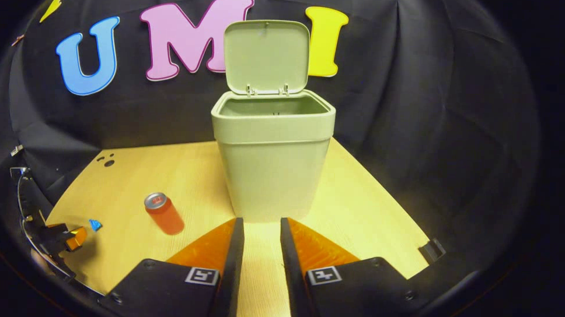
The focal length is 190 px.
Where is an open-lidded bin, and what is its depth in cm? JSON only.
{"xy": [272, 117], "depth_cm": 25.9}
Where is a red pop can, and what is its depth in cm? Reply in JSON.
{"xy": [160, 207], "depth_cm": 31.1}
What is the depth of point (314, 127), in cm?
27.2
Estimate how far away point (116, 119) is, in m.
0.592
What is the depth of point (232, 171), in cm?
32.1
